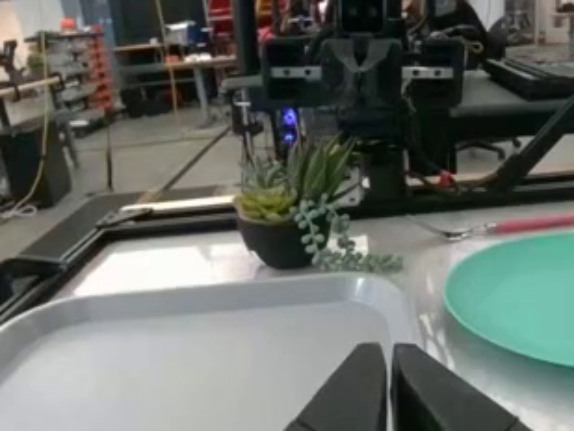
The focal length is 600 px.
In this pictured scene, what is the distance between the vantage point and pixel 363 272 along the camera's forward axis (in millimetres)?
757

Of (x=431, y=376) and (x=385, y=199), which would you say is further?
(x=385, y=199)

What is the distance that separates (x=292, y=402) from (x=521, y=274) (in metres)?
0.332

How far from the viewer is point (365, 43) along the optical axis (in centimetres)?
56.6

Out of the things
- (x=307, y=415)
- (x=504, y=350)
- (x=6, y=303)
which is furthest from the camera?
(x=6, y=303)

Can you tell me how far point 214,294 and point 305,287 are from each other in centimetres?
10.5

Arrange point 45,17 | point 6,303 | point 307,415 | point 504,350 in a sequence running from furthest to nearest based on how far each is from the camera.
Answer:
point 45,17, point 6,303, point 504,350, point 307,415

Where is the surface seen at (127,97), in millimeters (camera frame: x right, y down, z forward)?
(-1584, -1167, 6271)

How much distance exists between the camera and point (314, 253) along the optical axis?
78.5 cm

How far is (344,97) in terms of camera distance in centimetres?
55.6

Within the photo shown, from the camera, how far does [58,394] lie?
0.548 m

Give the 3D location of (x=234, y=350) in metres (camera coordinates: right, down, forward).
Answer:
(-0.051, 0.136, 0.603)

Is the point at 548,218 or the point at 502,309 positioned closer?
the point at 502,309

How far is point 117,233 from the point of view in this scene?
1060 millimetres

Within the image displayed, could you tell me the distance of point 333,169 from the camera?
793 mm

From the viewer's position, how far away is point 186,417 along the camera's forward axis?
50.3cm

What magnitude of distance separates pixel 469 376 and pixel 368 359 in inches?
17.29

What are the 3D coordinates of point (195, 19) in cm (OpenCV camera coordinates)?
(-86.9, -189.5, 610.2)

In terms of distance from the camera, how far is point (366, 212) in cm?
97.9

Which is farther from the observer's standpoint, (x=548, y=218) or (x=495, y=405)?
(x=548, y=218)

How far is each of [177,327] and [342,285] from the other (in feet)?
0.623

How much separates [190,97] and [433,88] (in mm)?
5949

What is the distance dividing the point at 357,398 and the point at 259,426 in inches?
17.08
